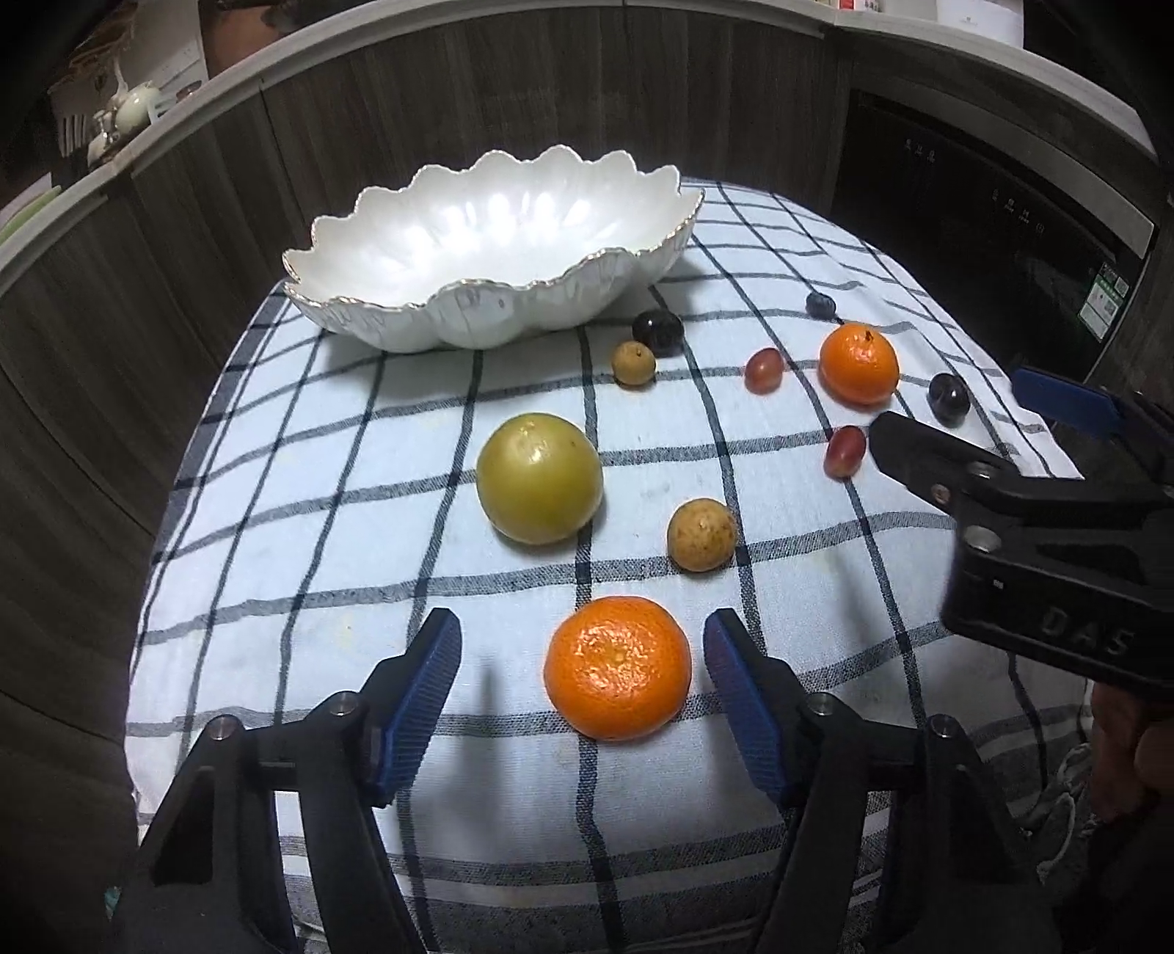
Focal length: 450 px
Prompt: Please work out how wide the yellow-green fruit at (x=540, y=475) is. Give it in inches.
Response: 1.8 in

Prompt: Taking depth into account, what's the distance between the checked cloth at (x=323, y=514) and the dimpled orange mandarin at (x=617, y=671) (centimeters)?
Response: 15.9 cm

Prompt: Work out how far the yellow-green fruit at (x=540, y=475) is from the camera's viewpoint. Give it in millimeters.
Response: 150 mm

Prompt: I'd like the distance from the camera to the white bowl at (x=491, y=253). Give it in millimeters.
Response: 316 mm

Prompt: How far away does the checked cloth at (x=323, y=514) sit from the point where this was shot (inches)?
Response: 7.6 in

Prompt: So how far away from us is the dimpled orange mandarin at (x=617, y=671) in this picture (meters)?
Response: 0.115 m

